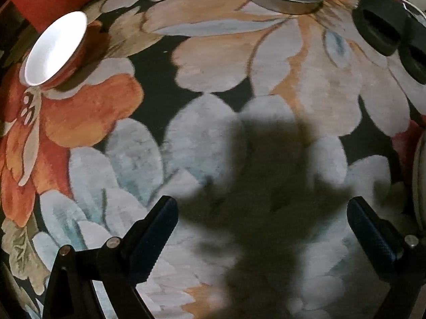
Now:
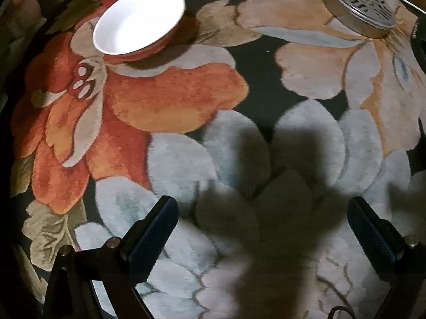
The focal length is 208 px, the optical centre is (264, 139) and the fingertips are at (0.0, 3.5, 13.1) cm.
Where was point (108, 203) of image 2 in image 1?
[49, 213]
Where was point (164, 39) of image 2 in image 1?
[72, 62]
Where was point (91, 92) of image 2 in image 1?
[32, 118]
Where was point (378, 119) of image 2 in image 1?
[296, 104]
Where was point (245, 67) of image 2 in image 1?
[143, 73]
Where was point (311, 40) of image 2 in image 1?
[215, 30]
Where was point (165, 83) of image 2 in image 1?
[80, 101]
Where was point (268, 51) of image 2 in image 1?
[166, 52]
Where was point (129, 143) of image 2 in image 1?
[56, 160]
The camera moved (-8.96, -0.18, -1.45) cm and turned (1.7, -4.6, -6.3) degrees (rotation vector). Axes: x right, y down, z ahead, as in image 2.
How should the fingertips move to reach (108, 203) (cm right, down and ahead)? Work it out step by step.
Match in image 1: (49, 213)
Lens distortion: too large to triangulate
Depth ≈ 15.7 cm
Right of the camera ≈ -15.6 cm
Down from the camera ≈ 6.4 cm
Offset = (right, down, depth) - fingertips = (-15.6, 6.4, 15.7) - (0.0, 3.5, 13.1) = (-15.6, 2.9, 2.6) cm
Between the fingers? no
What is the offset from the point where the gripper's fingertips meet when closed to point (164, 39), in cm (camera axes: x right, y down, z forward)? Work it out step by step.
Match in image 1: (72, 62)
Lens distortion: too large to triangulate
Depth ≈ 17.1 cm
Right of the camera ≈ -9.9 cm
Down from the camera ≈ -10.0 cm
Offset = (right, down, depth) - fingertips = (-9.9, -10.0, 17.1) - (0.0, 3.5, 13.1) = (-9.9, -13.5, 4.0) cm
Between the fingers? no
